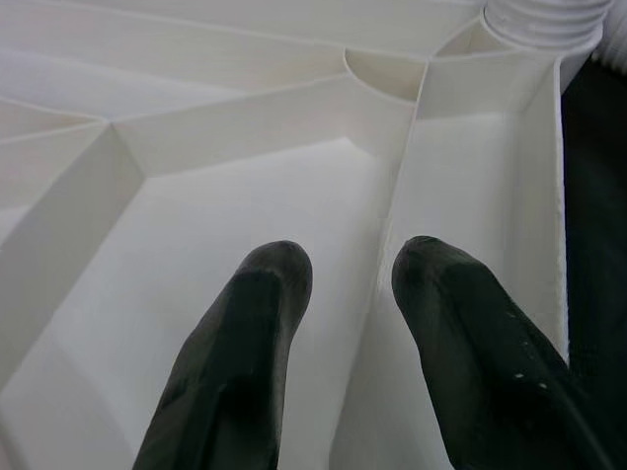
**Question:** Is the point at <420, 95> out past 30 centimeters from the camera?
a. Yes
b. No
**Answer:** b.

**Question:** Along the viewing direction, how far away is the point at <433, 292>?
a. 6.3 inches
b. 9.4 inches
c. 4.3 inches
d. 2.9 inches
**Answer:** d.

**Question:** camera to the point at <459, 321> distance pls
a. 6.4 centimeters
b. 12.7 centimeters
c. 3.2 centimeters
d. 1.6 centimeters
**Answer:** a.

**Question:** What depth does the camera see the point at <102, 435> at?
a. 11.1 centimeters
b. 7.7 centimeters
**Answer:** a.

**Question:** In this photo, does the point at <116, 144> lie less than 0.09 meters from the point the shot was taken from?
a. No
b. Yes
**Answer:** a.

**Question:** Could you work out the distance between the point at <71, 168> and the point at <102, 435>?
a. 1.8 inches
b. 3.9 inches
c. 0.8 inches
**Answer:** b.

